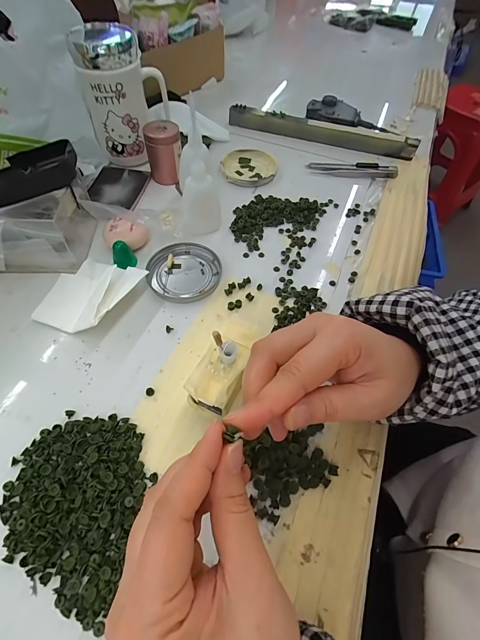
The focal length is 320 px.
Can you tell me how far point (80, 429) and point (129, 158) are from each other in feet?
1.186

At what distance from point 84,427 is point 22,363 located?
9.1cm

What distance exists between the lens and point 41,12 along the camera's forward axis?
13.88 inches

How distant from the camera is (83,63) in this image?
0.355 metres

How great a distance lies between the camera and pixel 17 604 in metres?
0.194

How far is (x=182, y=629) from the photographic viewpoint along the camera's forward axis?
4.40 inches

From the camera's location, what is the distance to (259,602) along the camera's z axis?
0.125m

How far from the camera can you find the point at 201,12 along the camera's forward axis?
52.6 centimetres

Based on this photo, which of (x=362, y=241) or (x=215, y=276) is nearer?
(x=215, y=276)

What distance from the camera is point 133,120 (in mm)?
404

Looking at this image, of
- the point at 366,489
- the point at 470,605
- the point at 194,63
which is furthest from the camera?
the point at 194,63

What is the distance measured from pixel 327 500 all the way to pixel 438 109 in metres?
0.705

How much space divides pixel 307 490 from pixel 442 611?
9.9 cm

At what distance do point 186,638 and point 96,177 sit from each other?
1.575 feet

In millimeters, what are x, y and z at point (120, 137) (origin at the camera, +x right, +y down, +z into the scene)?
(-157, -239, 412)

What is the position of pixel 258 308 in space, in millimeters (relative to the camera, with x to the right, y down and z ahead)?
(19, -12, 326)

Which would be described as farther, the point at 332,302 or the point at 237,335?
the point at 332,302

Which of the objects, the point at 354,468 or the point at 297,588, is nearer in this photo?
the point at 297,588

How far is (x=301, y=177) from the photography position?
454 mm

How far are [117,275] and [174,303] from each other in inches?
2.70

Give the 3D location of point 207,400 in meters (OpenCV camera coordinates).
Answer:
(-0.025, 0.060, 0.236)

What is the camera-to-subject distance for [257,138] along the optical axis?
0.513m

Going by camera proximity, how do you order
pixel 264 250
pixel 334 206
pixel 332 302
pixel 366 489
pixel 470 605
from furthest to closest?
1. pixel 334 206
2. pixel 264 250
3. pixel 332 302
4. pixel 366 489
5. pixel 470 605
